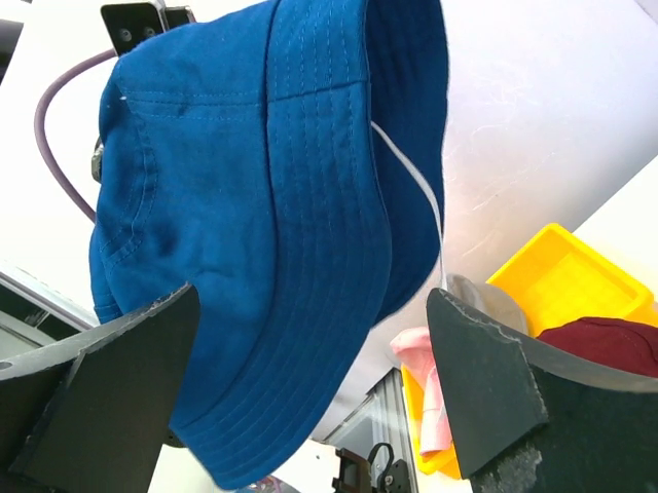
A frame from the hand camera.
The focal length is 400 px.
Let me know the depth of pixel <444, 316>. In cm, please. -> 12.9 cm
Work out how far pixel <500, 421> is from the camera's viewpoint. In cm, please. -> 8.7 cm
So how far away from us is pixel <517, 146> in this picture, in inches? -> 26.7 in
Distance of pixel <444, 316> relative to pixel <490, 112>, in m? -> 0.632 m
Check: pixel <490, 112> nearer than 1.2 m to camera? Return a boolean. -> true
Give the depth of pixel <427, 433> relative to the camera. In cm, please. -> 54.5 cm
